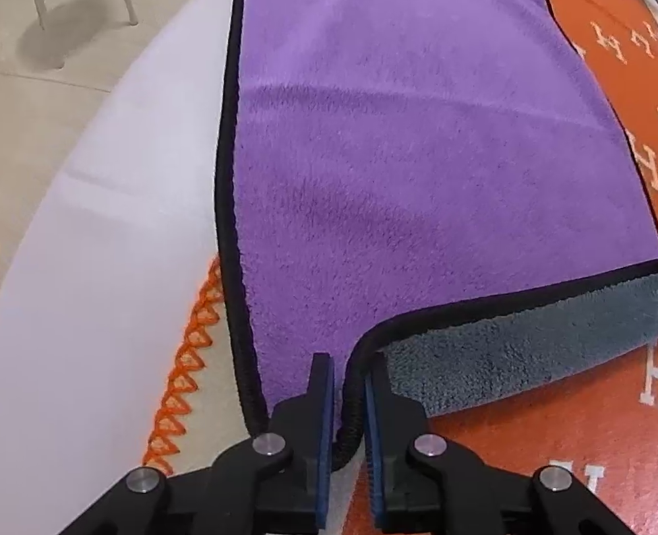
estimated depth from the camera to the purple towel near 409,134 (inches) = 7.6
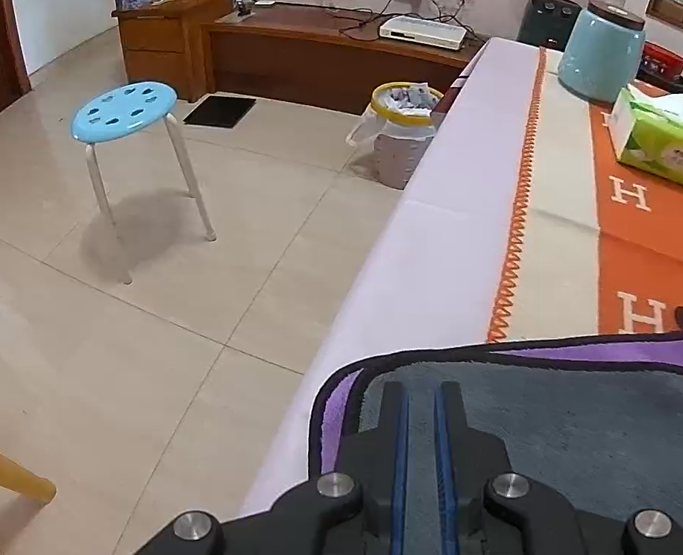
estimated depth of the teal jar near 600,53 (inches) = 19.0
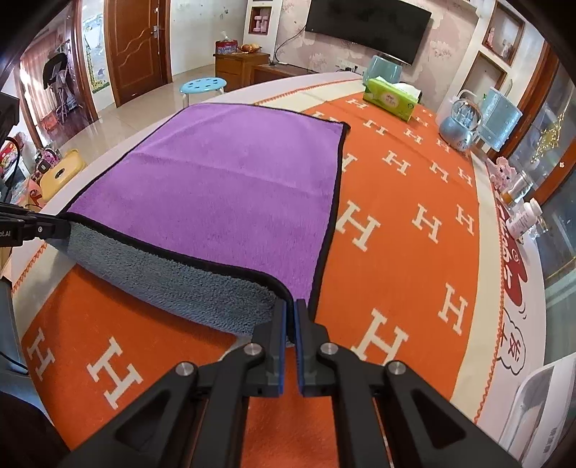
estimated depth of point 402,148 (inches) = 13.3
